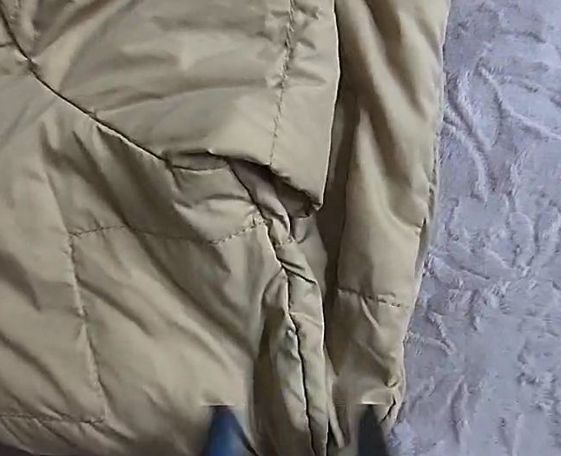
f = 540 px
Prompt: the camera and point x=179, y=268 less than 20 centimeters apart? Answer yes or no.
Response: yes

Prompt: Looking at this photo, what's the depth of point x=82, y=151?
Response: approximately 12.5 centimeters

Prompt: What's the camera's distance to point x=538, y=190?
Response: approximately 15.5 centimeters

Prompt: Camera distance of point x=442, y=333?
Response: approximately 15.2 centimeters

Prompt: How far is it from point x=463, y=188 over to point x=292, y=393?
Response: approximately 8.7 centimeters

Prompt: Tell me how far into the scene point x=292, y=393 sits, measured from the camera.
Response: approximately 11.5 centimeters

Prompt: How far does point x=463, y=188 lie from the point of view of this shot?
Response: approximately 16.1 centimeters

